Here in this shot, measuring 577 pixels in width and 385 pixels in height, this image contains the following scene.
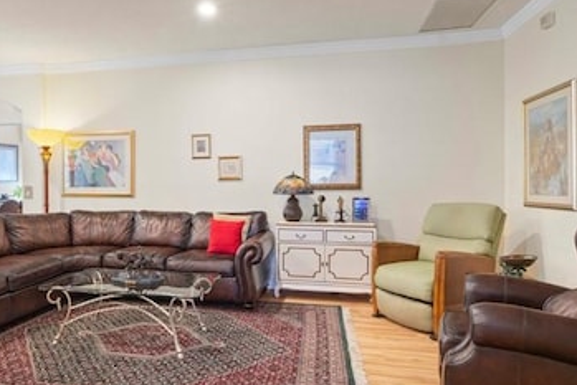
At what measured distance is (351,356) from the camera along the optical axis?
3.25 metres

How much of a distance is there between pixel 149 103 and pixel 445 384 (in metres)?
4.29

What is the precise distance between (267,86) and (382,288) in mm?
2453

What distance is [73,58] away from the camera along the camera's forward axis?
205 inches

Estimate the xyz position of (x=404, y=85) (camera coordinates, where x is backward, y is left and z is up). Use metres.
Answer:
(-4.95, -1.13, 1.09)

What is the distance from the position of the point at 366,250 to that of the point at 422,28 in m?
2.15

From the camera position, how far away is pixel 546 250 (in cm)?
405

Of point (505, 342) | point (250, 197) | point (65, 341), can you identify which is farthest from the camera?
point (250, 197)

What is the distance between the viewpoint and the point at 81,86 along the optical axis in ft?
17.9

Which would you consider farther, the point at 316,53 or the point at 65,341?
the point at 316,53

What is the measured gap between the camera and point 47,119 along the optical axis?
5478 mm

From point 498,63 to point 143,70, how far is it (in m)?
3.72

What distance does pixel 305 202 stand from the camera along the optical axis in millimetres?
5123

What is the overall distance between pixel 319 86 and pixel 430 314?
2.56m

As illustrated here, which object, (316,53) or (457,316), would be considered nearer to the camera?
(457,316)

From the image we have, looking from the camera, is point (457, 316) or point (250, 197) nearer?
point (457, 316)

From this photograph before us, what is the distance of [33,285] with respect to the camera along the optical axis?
3.72m

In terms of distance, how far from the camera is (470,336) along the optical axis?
89.2 inches

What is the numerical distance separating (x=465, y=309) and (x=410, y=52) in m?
2.93

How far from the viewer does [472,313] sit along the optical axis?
2.23m

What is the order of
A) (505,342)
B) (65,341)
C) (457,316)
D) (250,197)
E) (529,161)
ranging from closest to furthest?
(505,342) < (457,316) < (65,341) < (529,161) < (250,197)

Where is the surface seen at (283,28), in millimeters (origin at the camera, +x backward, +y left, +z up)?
(-4501, 68, 1550)

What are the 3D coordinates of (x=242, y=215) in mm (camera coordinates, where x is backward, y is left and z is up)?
(-4841, 495, -234)
